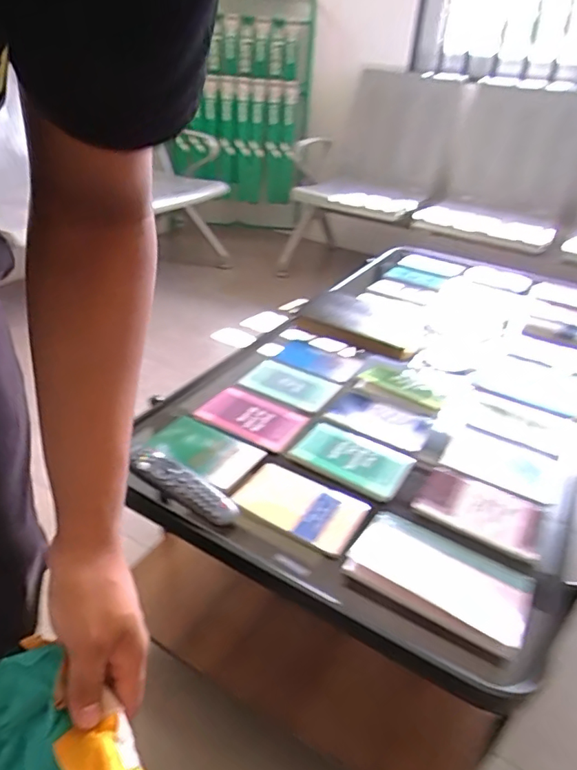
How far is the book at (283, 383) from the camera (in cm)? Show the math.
Edges: (249, 371), (328, 401)
Physical size ≈ 14.4 cm
Size in the image = sqrt((328 - 249)^2 + (401 - 371)^2) = 85 px
Focal length ≈ 530 px
Depth = focal length * physical size / size in the image = 530 * 14.4 / 85 = 89.8 cm
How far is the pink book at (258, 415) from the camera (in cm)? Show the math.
Edges: (192, 413), (309, 420)
Physical size ≈ 17.8 cm
Size in the image = sqrt((309 - 192)^2 + (420 - 413)^2) = 117 px
Depth = focal length * physical size / size in the image = 530 * 17.8 / 117 = 80.6 cm
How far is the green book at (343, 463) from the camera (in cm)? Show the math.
Edges: (303, 437), (402, 483)
Physical size ≈ 15.3 cm
Size in the image = sqrt((402 - 303)^2 + (483 - 437)^2) = 109 px
Depth = focal length * physical size / size in the image = 530 * 15.3 / 109 = 74.4 cm
